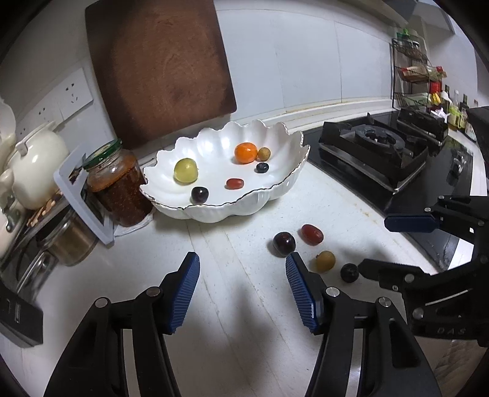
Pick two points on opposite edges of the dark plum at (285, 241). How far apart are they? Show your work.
Actual size ~ 2.4 cm
Edge pixels: (277, 250), (292, 235)
Size in the image = sqrt((292 - 277)**2 + (250 - 235)**2) = 21 px
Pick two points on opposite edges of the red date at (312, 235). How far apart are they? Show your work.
Actual size ~ 3.1 cm
Edge pixels: (302, 225), (320, 243)
Size in the image = sqrt((320 - 302)**2 + (243 - 225)**2) = 25 px
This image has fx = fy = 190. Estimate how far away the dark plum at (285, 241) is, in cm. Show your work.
Distance = focal length * actual size / size in the image = 190 * 2.4 / 21 = 21.7 cm
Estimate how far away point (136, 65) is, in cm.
23.8
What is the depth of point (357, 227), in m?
0.219
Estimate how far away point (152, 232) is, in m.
0.286
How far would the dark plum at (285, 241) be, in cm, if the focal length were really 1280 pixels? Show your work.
Distance = focal length * actual size / size in the image = 1280 * 2.4 / 21 = 146.3 cm
